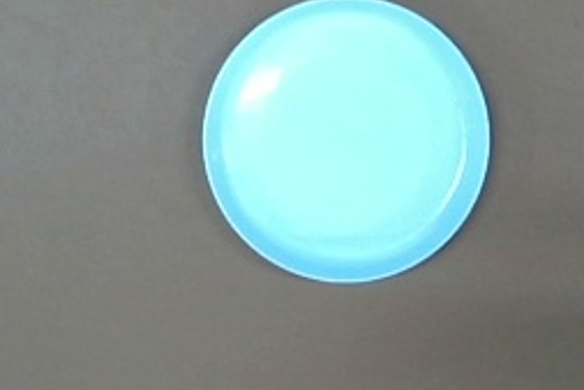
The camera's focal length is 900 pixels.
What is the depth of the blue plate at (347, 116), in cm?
58.9
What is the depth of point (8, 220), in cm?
60.2
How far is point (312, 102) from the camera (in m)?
0.593
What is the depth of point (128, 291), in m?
0.606
